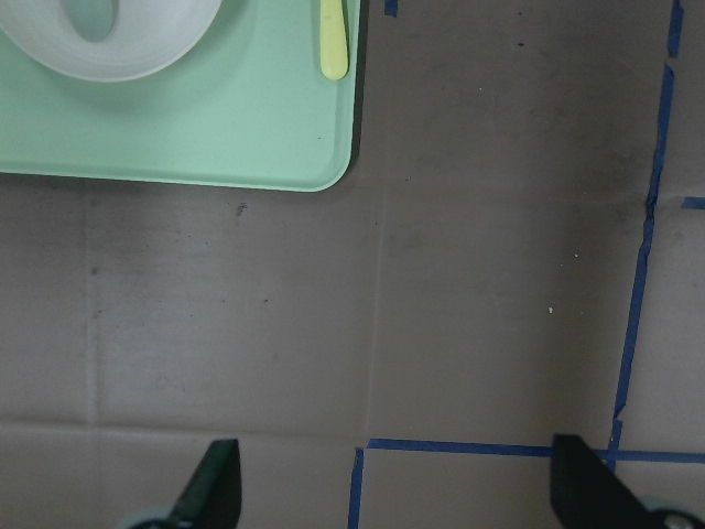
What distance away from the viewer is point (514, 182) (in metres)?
0.44

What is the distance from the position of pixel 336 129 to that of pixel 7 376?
0.37 metres

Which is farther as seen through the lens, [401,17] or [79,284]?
[79,284]

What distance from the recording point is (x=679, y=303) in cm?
45.8

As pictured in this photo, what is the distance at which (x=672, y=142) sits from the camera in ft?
1.43

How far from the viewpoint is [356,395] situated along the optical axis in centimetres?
46.6

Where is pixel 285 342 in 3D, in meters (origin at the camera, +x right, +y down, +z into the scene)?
(-0.066, 0.073, 0.457)

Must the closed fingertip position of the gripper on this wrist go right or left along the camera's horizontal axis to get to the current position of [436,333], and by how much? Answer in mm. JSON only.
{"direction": "right", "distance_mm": 59}

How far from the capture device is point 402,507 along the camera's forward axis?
0.48m

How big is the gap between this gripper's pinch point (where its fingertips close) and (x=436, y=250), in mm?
301

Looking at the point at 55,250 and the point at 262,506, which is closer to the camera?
the point at 55,250

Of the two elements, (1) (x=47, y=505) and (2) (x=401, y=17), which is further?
(1) (x=47, y=505)

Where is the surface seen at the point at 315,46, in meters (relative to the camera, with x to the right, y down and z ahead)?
(-0.036, -0.176, 0.417)

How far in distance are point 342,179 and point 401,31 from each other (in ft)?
0.42

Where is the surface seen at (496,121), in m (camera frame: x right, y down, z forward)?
(0.116, -0.118, 0.430)

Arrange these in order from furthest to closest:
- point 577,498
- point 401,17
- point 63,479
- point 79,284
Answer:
point 63,479
point 79,284
point 401,17
point 577,498

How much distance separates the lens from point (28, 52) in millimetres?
399

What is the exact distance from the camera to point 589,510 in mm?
121

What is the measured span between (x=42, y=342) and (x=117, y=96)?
22.8 centimetres

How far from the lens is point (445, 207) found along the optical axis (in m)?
0.44

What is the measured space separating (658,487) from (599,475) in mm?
464

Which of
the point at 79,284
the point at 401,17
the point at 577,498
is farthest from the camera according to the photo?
the point at 79,284

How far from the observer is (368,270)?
448 millimetres

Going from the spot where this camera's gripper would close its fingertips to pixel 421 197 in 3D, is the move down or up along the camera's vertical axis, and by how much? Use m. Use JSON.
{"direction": "up", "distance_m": 0.115}

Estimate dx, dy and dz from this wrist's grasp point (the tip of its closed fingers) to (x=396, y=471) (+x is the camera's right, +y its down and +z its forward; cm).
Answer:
(2.4, 13.7, 31.8)

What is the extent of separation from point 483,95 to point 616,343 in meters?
0.25

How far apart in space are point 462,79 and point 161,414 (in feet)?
1.31
